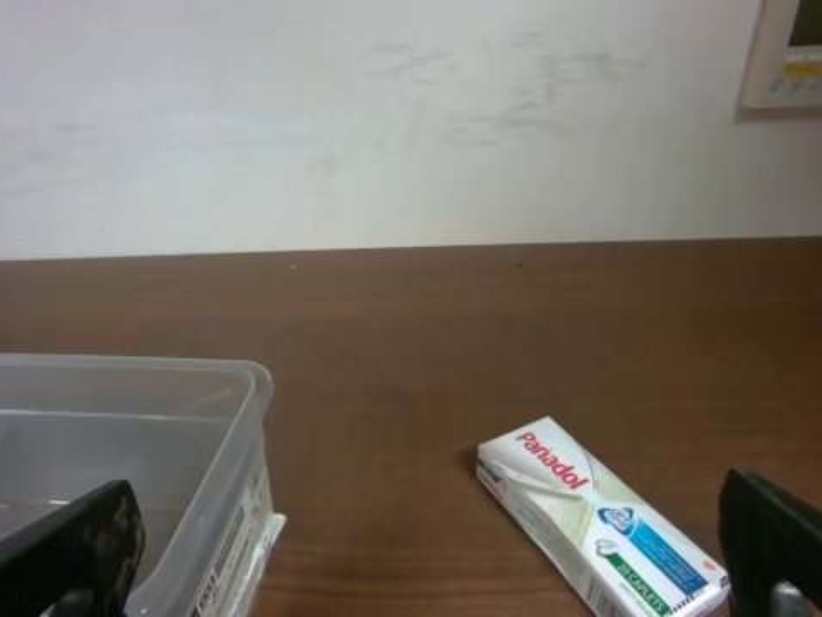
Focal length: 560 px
If you swept your gaze across the photo from one side edge to the other, which edge, left or right, should you start from to reach the white Panadol box at (x=636, y=568) as late as possible?
=> left
Suppose the planner mirrors the frame horizontally. Which side, right or left, holds the white Panadol box at (x=636, y=568)?
=> left
